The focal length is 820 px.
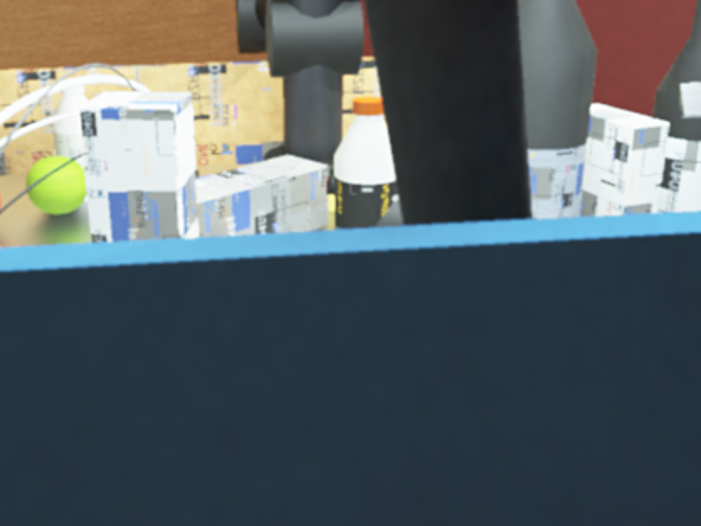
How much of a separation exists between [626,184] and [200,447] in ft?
1.807

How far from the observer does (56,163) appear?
0.972 meters

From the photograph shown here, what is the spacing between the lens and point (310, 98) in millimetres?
1083

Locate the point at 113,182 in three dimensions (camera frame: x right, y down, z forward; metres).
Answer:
(-0.187, -0.064, 0.629)

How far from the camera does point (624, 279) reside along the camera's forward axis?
0.280 meters

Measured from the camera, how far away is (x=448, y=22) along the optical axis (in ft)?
0.908

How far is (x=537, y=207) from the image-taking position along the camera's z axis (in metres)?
0.716

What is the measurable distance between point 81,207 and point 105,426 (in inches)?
32.31

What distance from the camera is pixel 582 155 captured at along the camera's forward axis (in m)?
0.717

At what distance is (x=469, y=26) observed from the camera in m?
0.279

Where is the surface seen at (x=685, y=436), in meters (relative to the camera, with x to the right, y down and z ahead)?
(0.118, 0.061, 0.309)

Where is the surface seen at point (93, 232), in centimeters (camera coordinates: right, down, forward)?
(-20.8, -2.4, 64.6)

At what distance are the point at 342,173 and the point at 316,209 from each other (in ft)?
0.615

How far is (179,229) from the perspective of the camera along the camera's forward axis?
2.106 feet

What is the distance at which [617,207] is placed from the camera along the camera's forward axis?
0.741 metres
